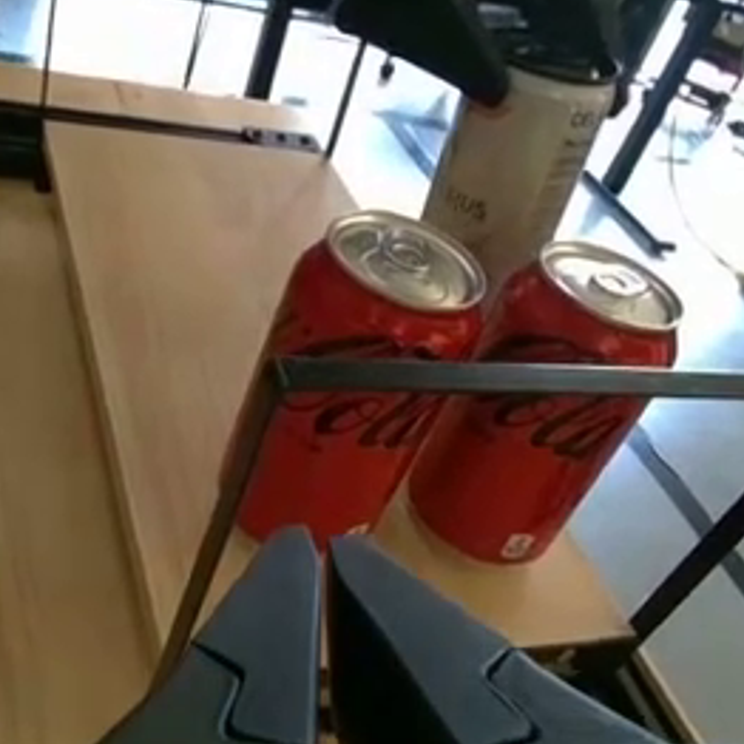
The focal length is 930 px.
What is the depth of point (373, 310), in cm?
27.5
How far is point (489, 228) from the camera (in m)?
0.370
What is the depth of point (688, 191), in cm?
351.1
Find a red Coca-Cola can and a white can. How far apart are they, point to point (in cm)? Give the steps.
Red Coca-Cola can: pixel (515, 455), depth ≈ 33.5 cm
White can: pixel (515, 151), depth ≈ 35.1 cm
Gap in the image plane ≈ 11.5 cm
Depth gap = 35.1 − 33.5 = 1.6 cm
Straight-line distance = √(gap in the image plane² + depth gap²) = √(11.5² + 1.6²) = 11.6 cm
